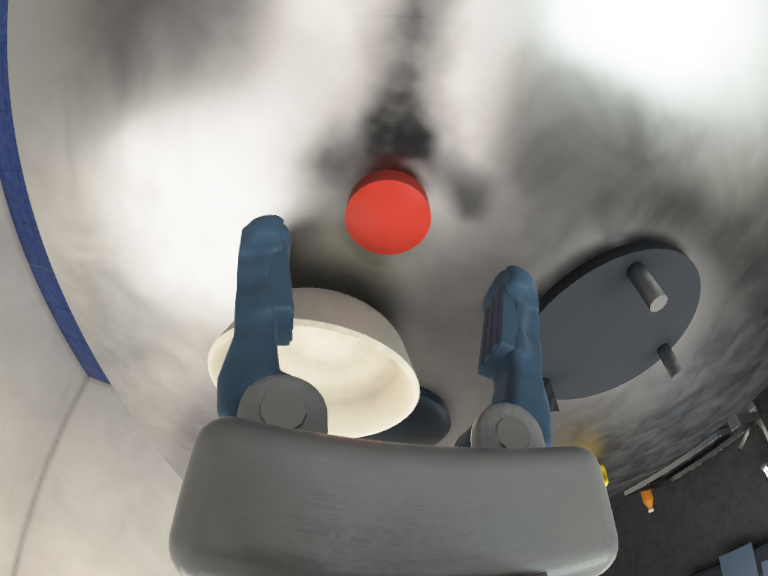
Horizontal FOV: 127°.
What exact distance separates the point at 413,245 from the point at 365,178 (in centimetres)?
3.6

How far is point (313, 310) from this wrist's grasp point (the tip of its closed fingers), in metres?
0.041

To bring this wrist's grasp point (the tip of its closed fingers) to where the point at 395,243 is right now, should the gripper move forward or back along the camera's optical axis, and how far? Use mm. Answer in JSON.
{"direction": "forward", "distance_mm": 24}

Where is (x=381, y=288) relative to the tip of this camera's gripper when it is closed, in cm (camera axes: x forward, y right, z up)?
(5.9, -0.5, -0.9)

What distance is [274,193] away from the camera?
146 millimetres

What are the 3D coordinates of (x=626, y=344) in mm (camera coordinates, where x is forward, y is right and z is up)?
(202, 172, -40)

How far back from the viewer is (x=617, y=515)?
172.5 centimetres

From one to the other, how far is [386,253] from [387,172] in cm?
3.6

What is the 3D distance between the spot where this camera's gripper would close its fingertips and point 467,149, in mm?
58

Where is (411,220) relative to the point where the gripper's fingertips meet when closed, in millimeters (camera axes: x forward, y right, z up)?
(16, 8, 19)

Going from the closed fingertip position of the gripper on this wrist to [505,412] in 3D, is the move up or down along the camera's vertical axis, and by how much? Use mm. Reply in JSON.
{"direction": "down", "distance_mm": 38}

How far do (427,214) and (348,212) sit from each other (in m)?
0.032

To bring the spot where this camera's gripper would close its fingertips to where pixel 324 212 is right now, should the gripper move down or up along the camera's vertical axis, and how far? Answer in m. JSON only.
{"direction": "up", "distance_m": 0.025}

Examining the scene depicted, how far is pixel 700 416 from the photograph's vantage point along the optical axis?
0.339 metres

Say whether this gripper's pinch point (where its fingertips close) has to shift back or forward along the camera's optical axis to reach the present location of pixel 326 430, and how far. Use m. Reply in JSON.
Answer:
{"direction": "back", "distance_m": 0.061}

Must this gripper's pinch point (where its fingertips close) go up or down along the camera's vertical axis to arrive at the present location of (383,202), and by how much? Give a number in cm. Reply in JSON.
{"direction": "up", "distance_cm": 2.5}

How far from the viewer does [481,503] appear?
1.67 inches

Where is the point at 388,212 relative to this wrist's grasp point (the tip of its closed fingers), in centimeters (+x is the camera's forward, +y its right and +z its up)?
(1.4, -0.2, 2.2)

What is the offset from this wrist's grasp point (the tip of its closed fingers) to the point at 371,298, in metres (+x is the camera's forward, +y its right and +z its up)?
(0.063, -0.010, -0.014)

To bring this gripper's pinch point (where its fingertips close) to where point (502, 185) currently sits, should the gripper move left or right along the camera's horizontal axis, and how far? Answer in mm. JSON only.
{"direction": "right", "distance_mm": 48}
